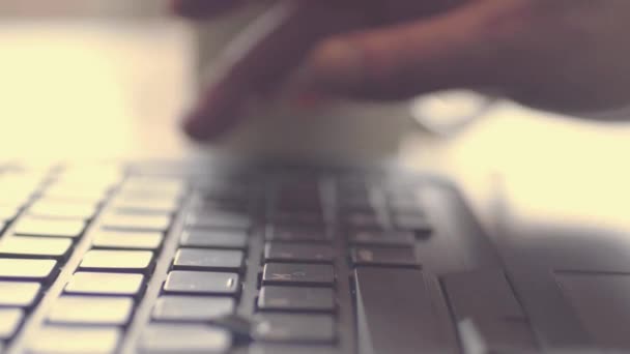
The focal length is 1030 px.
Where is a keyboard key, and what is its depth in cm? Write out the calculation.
Pixel: (91, 311)
Edges: (49, 313), (133, 310)
Span in pixels = √((133 - 49)² + (313 - 310)²) = 84 px
True span ≈ 1.5 cm
Distance from the camera = focal length · true span / span in pixels = 1030 · 1.5 / 84 = 18.4 cm
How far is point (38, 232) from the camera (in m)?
0.219
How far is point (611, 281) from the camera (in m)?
0.218
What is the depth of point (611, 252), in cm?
23.6
